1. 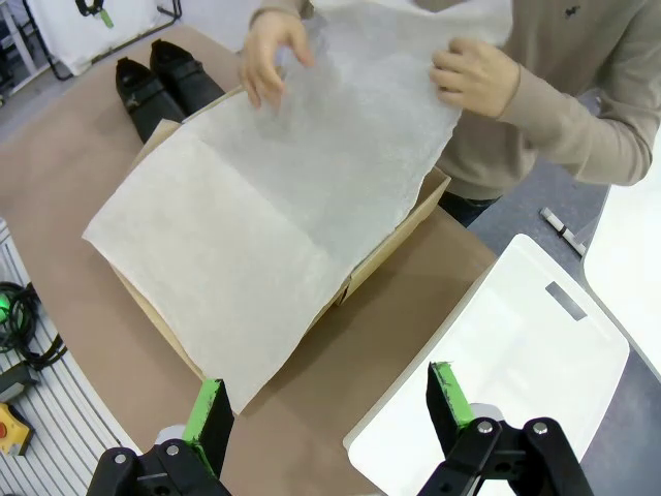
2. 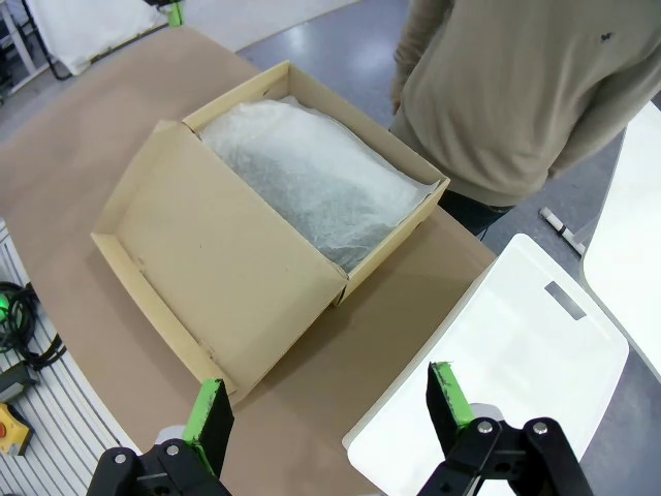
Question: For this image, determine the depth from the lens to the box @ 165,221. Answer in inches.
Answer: 19.4

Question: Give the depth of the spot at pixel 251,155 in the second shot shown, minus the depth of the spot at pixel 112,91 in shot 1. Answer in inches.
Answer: -5.6

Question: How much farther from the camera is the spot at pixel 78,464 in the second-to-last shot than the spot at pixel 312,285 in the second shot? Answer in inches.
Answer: 2.6

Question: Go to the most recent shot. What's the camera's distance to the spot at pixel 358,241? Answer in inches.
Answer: 18.8

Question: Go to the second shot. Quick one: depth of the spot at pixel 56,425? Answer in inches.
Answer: 20.1

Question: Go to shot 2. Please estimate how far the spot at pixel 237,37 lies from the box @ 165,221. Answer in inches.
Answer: 85.0

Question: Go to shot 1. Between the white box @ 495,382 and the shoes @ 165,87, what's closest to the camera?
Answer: white box

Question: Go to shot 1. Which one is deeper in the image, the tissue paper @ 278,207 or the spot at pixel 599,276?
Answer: spot at pixel 599,276

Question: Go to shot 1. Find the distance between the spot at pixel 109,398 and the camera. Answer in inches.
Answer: 17.2

